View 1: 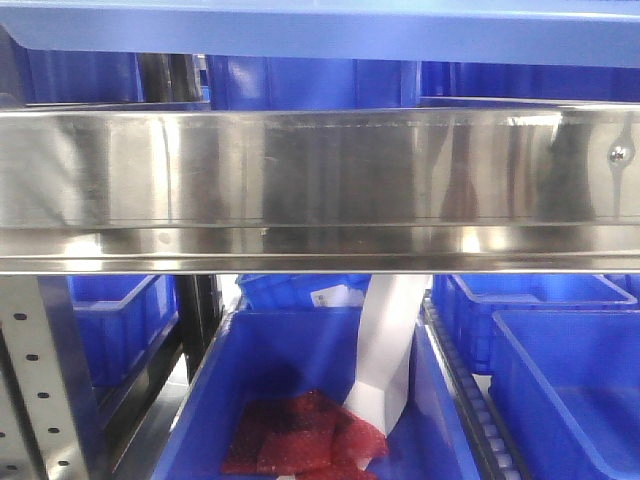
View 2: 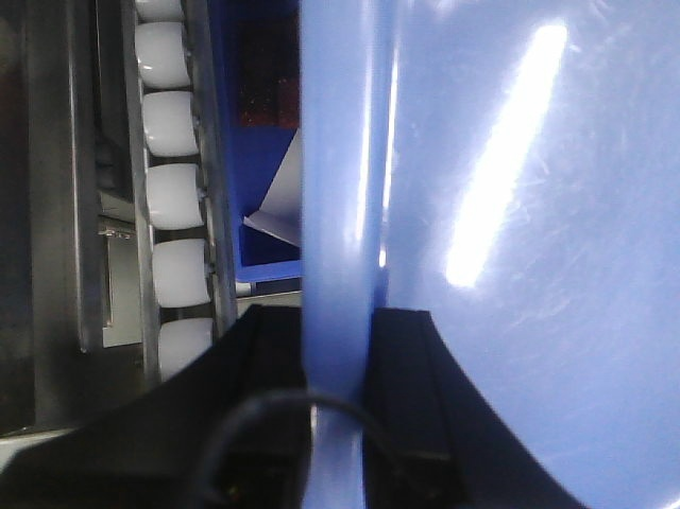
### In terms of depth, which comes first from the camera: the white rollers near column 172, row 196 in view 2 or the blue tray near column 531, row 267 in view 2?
The blue tray.

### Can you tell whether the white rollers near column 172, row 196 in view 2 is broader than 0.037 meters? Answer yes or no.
No.

